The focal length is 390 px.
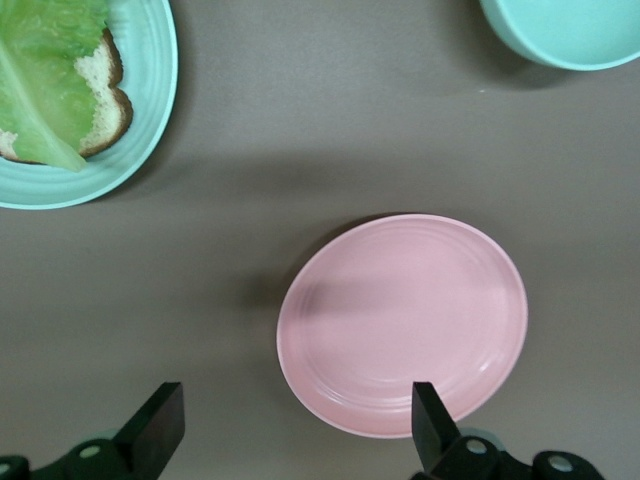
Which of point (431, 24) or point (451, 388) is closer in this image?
point (431, 24)

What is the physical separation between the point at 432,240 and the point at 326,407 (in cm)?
16.3

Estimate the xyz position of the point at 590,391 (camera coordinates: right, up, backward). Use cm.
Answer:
(25.3, -13.9, -36.3)

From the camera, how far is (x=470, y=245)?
0.963ft

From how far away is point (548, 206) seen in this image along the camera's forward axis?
0.304 metres

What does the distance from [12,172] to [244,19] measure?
183mm

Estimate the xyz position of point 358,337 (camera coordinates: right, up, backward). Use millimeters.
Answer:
(29, -78, -323)

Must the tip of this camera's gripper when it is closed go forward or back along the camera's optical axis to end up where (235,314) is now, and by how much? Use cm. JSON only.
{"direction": "forward", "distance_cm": 14.6}

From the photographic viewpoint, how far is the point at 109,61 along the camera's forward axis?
0.237 m

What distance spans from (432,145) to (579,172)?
0.121 m

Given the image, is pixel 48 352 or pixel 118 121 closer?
pixel 118 121

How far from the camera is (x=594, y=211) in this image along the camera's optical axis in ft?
1.012

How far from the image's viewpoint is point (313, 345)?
317 mm

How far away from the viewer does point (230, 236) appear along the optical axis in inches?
11.45

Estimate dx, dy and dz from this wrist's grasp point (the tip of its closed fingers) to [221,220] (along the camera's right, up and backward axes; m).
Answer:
(-0.065, 0.080, -0.122)

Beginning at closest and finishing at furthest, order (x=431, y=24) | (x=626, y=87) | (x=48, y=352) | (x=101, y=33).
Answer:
(x=101, y=33)
(x=431, y=24)
(x=626, y=87)
(x=48, y=352)

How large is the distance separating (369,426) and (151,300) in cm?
20.9

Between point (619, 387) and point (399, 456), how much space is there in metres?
0.219

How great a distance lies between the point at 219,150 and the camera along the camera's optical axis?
0.891 feet

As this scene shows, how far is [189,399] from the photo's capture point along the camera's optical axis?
0.331 metres

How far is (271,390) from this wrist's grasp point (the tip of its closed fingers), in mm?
186

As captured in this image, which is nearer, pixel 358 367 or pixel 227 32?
pixel 227 32

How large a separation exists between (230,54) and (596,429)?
0.467m

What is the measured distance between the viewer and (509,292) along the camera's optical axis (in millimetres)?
305

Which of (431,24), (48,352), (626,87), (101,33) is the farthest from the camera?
(48,352)

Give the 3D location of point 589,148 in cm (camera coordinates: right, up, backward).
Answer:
(20.3, 7.3, -29.2)

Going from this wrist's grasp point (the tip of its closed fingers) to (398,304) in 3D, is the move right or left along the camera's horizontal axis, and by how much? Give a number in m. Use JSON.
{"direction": "right", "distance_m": 0.072}
